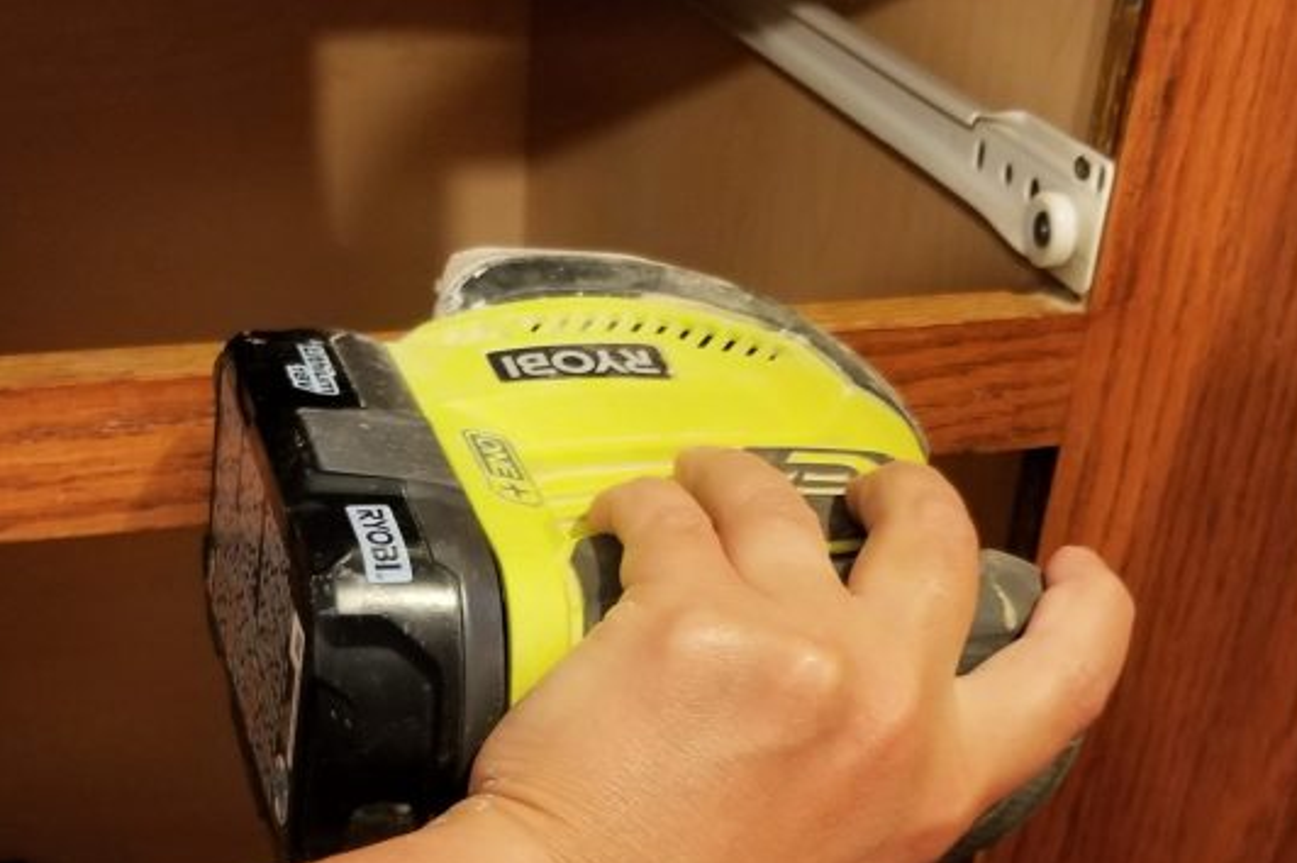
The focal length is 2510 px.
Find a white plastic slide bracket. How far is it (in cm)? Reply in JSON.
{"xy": [864, 81], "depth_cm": 81.5}
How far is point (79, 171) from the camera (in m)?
1.21
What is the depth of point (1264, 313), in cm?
71.8
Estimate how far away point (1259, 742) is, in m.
0.80
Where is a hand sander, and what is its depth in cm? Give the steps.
Position in the image: (491, 510)
Opposite edges: (223, 632), (852, 354)
Span in pixels = sqrt((852 - 223)^2 + (632 - 354)^2) = 688 px
Actual span: about 15.9 cm
Distance = focal length * actual span / span in pixels = 2510 * 15.9 / 688 = 58.0 cm
